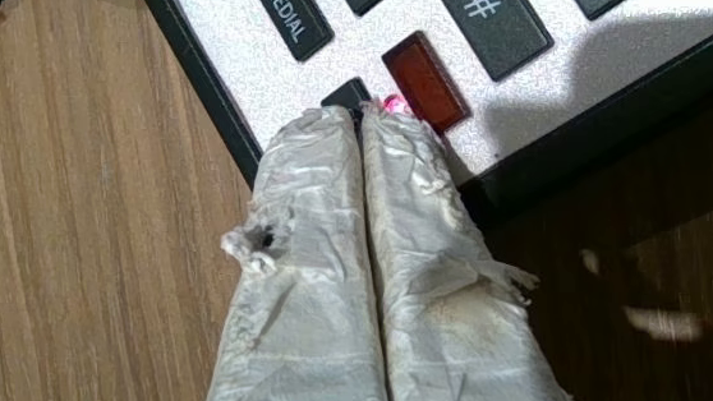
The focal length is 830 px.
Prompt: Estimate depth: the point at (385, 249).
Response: 10.0 cm

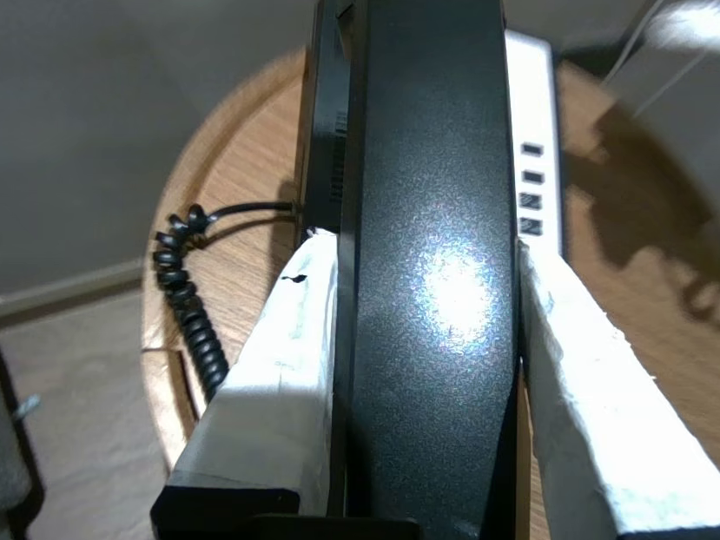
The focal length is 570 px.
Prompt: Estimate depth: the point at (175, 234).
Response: 28.9 cm

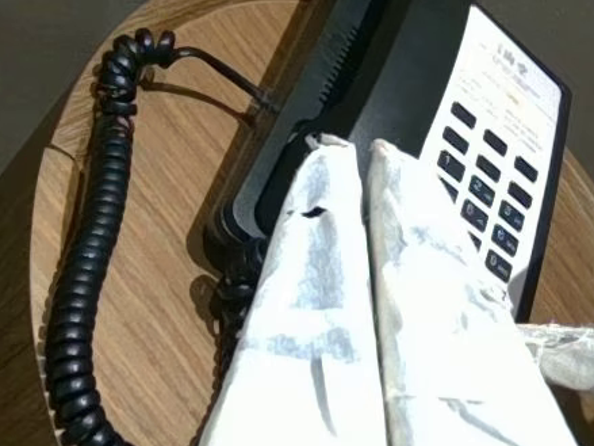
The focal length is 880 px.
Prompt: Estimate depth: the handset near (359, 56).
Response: 40.0 cm

